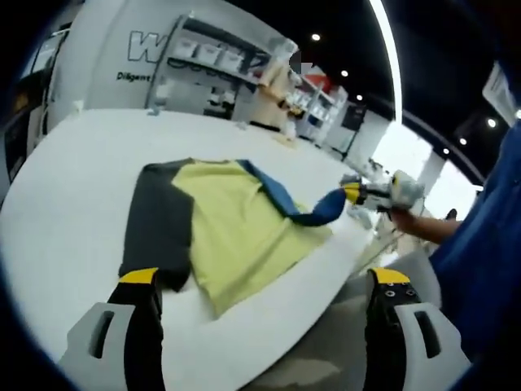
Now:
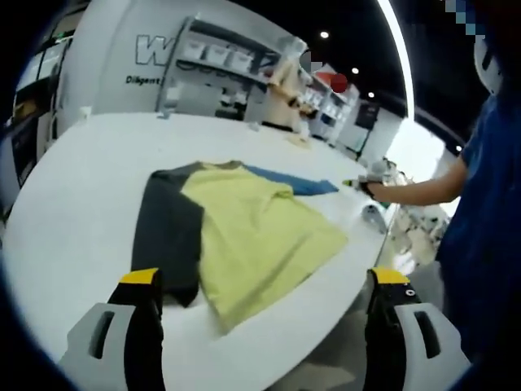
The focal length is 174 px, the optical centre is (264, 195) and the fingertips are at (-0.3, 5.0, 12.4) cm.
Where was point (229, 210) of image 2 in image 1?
[217, 202]
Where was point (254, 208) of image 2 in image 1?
[241, 201]
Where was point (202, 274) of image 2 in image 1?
[192, 259]
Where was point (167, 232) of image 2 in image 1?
[159, 221]
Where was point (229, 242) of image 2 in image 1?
[219, 230]
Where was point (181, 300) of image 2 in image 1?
[172, 286]
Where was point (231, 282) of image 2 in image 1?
[220, 267]
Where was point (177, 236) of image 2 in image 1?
[168, 225]
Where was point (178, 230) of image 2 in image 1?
[169, 219]
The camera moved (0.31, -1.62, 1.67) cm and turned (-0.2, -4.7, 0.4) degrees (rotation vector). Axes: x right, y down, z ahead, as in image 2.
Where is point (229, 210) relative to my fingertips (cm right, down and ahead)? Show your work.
Same point in image 1: (217, 202)
Lens distortion: small
Corrected for the turn = (217, 202) rotated by (0.2, 4.7, -0.4) degrees = (232, 202)
Parallax in y = 202 - 210 = -8 px, too small to triangulate
Depth by eye ≈ 33.9 cm
Right of the camera ≈ -7.0 cm
Down from the camera ≈ 3.0 cm
Offset = (right, down, depth) - fingertips = (-7.0, 3.0, 33.9) - (-0.3, 5.0, 12.4) = (-6.7, -2.0, 21.5) cm
Between the fingers? no
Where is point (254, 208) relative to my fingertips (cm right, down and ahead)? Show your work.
Same point in image 1: (241, 201)
Lens distortion: small
Corrected for the turn = (241, 201) rotated by (0.2, 4.7, -0.4) degrees = (255, 200)
Parallax in y = 200 - 208 = -8 px, too small to triangulate
Depth by eye ≈ 37.3 cm
Right of the camera = (x - centre x) · depth / focal length = (254 - 264) · 37.3 / 174 = -2.1 cm
Down from the camera = (y - centre y) · depth / focal length = (208 - 195) · 37.3 / 174 = 2.8 cm
Offset = (right, down, depth) - fingertips = (-2.1, 2.8, 37.3) - (-0.3, 5.0, 12.4) = (-1.8, -2.2, 24.9) cm
Between the fingers? no
